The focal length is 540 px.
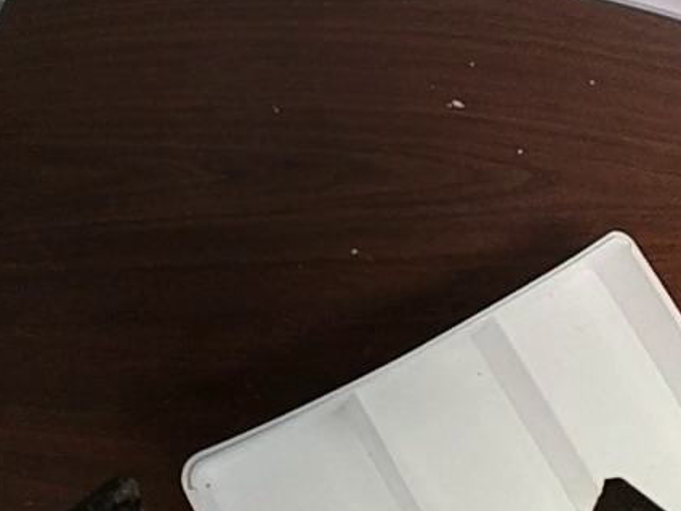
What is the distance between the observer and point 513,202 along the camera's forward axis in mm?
333

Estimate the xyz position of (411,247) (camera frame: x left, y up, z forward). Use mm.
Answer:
(-40, 5, 308)

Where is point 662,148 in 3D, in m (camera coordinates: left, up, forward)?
(-0.264, 0.087, 0.382)

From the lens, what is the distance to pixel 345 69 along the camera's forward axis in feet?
1.194

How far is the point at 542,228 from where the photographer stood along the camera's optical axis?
327 mm

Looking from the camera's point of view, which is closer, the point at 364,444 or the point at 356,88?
the point at 364,444

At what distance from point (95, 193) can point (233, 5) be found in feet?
0.617

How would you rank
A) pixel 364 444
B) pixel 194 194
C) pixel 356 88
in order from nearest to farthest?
pixel 364 444, pixel 194 194, pixel 356 88

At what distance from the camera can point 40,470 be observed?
0.224 metres

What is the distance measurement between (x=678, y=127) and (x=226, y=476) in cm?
44.1

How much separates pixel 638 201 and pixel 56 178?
0.395 meters

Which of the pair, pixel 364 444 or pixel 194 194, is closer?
pixel 364 444

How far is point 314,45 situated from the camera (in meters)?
0.371

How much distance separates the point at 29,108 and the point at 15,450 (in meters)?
0.220

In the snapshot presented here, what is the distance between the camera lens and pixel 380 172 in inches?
12.93

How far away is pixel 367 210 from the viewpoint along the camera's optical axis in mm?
315

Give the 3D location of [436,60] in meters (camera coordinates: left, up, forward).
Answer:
(-0.072, 0.147, 0.383)

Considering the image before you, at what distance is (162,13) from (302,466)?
13.02 inches

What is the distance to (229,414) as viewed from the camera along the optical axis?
25.3cm

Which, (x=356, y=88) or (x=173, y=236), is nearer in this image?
(x=173, y=236)

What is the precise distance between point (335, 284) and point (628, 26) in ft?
1.370

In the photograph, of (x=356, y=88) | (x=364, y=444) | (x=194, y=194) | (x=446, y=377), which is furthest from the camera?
(x=356, y=88)

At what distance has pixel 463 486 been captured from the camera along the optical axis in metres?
0.248
